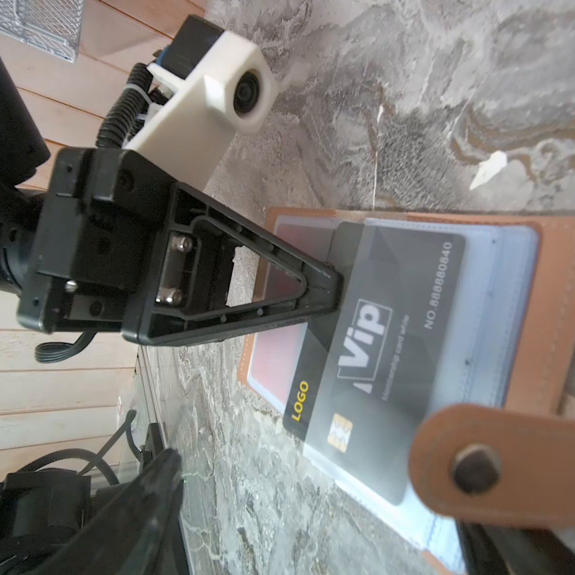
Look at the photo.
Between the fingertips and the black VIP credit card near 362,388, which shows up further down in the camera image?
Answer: The fingertips are further down in the camera image.
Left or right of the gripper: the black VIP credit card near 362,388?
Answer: right
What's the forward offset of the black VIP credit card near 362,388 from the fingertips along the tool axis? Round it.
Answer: Around 0.03 m forward.
